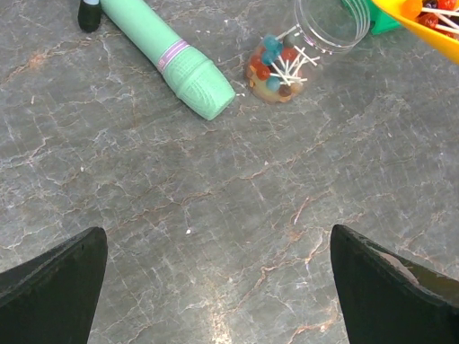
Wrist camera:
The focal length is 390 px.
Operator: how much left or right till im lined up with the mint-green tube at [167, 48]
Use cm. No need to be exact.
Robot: I'd say 4 centimetres left.
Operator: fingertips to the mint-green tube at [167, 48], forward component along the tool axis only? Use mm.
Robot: 230 millimetres.
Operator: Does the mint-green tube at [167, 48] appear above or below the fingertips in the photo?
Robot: In the photo, the mint-green tube at [167, 48] is above the fingertips.
